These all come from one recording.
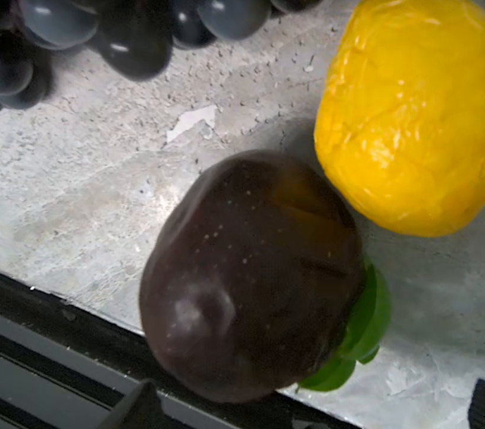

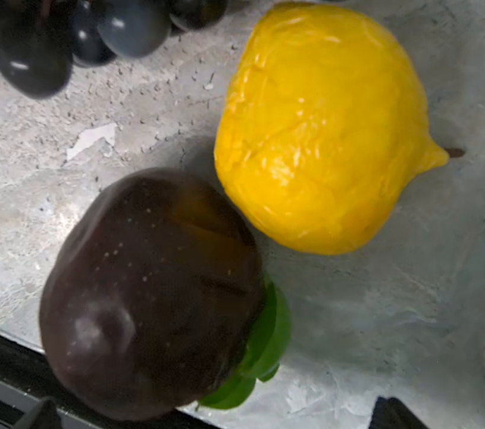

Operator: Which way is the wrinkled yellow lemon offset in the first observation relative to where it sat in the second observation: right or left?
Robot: Right.
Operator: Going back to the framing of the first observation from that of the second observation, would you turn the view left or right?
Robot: Left.
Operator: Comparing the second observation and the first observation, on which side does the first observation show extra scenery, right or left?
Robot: Left.
